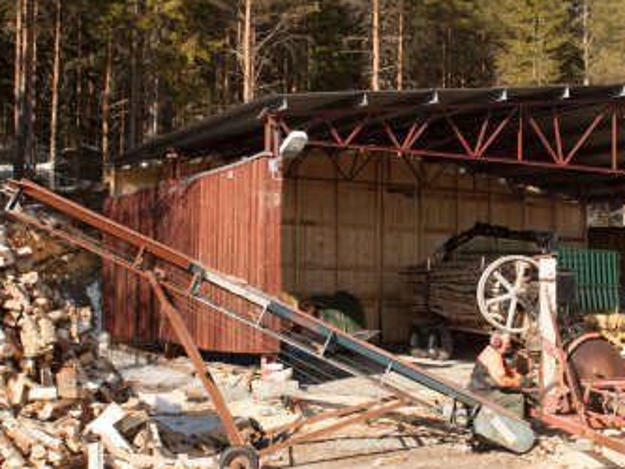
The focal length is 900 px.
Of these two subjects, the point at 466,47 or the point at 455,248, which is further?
the point at 466,47

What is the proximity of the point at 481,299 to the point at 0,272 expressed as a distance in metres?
5.25

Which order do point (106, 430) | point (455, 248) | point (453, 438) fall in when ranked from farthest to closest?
point (455, 248) → point (453, 438) → point (106, 430)

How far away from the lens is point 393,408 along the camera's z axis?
8.99 m

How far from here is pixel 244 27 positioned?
27744mm

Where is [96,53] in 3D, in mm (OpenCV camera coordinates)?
(-8254, -7019, 36912)

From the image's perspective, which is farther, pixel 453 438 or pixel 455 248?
pixel 455 248

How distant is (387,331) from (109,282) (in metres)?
6.10

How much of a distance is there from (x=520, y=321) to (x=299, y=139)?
4.59 m

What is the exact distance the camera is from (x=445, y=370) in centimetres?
1569

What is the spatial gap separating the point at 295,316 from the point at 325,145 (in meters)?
7.16

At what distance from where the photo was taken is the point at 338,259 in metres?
19.9

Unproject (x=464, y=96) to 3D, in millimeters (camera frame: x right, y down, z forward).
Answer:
(2652, -2390, 15557)

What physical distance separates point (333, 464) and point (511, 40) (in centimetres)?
2649

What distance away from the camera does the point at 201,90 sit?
28734mm

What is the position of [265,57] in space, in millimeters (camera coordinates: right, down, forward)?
(-1396, -5582, 29211)

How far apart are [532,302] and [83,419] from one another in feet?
16.9

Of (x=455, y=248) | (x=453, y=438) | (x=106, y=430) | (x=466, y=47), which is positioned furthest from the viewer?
(x=466, y=47)

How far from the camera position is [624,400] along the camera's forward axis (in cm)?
822

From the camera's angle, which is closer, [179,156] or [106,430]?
[106,430]

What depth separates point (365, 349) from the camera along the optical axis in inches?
318

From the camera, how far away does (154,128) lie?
32.8 meters

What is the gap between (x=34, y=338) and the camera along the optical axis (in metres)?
7.89
